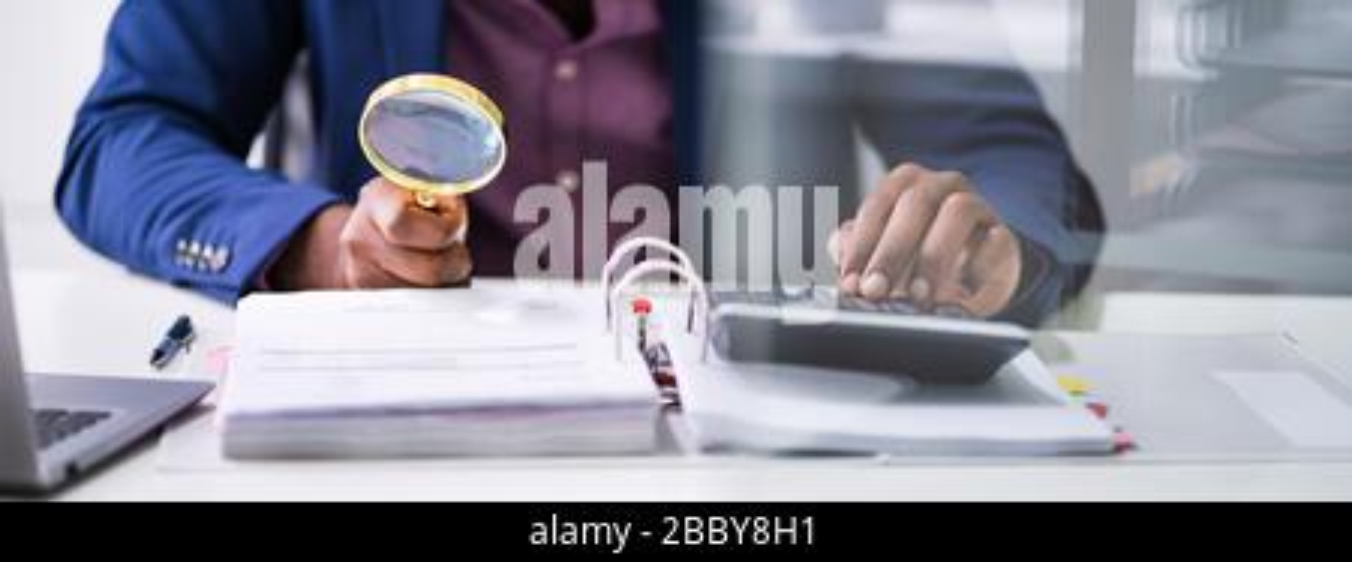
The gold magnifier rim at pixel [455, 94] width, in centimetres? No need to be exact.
About 8 centimetres across.
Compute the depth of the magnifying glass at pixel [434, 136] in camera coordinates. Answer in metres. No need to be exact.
Around 1.32 metres.
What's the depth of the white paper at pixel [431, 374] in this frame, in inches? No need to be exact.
Its depth is about 49 inches.
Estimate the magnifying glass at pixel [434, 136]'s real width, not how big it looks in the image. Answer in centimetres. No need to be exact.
Just about 9 centimetres.
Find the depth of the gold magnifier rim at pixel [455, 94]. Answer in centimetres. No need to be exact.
Somewhere near 132 centimetres.
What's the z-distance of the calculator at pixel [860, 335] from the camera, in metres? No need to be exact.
1.25 metres, roughly.
